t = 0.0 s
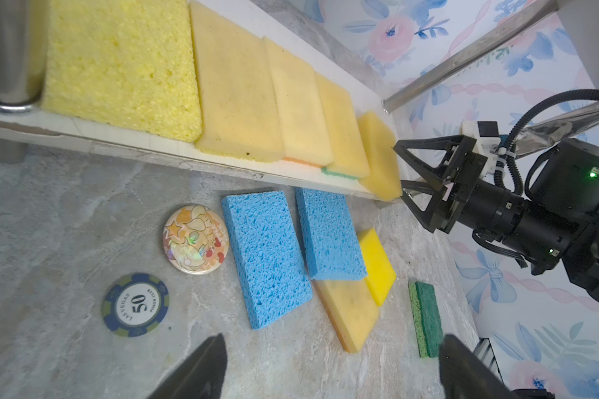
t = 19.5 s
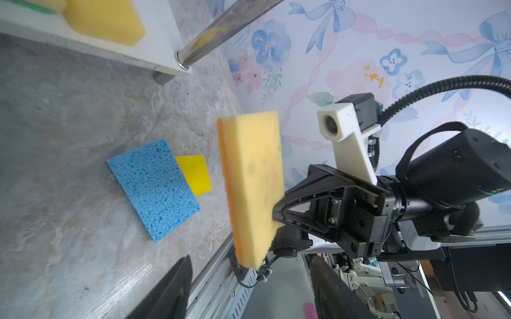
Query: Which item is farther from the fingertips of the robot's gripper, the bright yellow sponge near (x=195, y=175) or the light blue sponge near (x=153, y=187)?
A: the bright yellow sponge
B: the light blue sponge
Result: A
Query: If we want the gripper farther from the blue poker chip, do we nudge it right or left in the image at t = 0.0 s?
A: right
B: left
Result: A
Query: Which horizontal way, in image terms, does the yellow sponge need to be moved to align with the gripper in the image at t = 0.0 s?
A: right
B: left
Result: A
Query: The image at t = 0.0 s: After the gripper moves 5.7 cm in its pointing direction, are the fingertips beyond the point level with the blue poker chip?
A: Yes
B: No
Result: B
